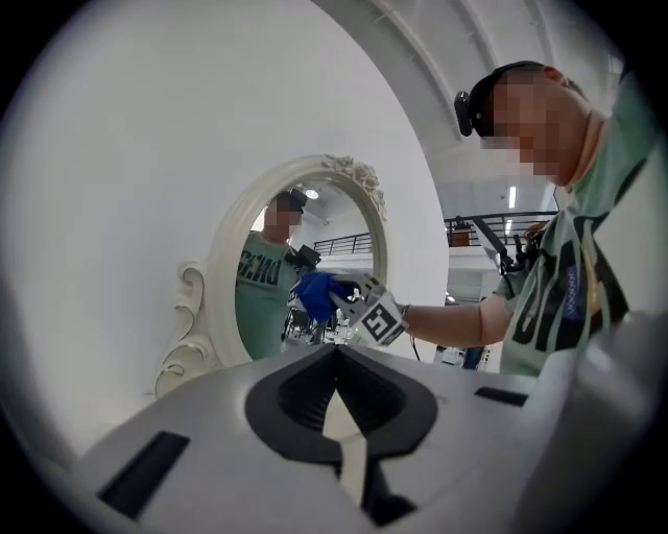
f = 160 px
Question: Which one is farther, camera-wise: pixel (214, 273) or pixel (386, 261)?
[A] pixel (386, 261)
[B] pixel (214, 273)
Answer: A

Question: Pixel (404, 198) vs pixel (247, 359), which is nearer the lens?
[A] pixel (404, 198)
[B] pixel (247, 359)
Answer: B

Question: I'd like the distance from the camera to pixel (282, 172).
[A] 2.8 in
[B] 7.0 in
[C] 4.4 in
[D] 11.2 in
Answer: D

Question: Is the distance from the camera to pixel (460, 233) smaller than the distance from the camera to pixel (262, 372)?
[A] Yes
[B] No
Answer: B

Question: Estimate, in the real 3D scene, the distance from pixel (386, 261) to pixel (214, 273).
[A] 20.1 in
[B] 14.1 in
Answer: A

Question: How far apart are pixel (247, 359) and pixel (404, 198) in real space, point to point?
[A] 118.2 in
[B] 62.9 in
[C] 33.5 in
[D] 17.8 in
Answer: C

